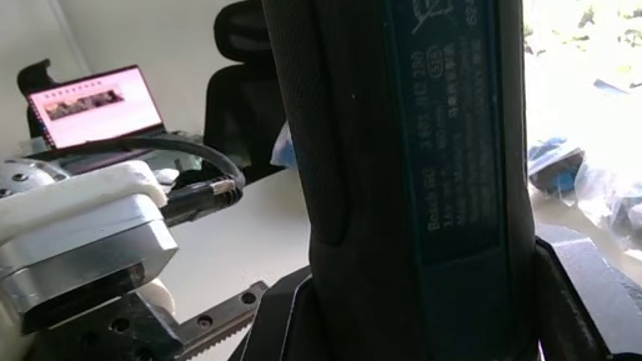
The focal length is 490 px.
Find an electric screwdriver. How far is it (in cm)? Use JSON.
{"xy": [396, 43], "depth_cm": 6.0}
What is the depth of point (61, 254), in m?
0.123
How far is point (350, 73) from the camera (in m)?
0.061
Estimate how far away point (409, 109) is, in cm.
6.2
